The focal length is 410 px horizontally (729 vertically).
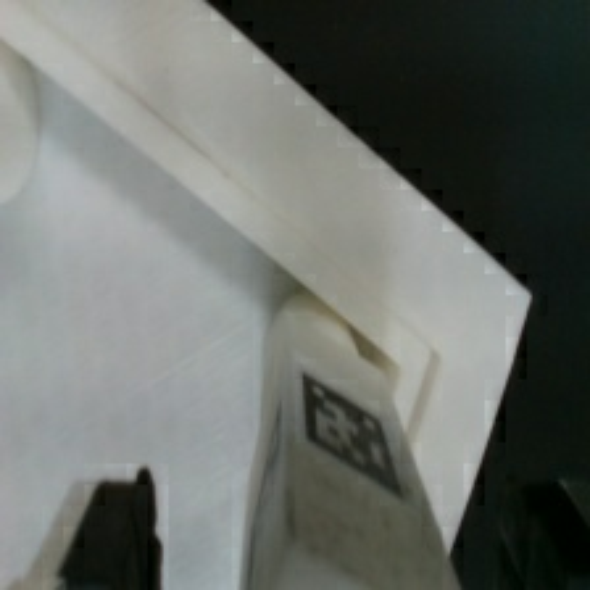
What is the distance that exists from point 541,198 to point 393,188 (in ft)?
0.216

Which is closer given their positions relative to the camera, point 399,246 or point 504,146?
point 399,246

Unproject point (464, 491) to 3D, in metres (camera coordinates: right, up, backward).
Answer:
(0.051, -0.035, -0.129)

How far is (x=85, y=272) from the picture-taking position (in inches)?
5.56

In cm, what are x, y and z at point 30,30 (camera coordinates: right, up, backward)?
(-7.0, 3.8, -10.8)

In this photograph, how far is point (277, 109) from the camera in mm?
111

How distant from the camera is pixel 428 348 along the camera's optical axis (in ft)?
0.401

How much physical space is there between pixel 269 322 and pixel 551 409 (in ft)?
0.350

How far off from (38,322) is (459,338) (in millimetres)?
138

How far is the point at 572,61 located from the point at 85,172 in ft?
0.539

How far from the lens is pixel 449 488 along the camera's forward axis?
128 millimetres

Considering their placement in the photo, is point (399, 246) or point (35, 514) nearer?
point (399, 246)

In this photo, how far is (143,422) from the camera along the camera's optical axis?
14.8 centimetres

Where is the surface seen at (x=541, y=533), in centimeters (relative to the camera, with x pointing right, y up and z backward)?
(4.2, -2.4, -7.2)

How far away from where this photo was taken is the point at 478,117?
0.142 m

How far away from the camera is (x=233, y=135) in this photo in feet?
0.367

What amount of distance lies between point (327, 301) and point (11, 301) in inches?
4.26

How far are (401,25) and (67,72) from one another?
0.327ft

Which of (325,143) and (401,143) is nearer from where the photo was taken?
(325,143)

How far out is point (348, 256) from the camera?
118mm

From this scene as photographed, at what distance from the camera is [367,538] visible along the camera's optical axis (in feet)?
0.204
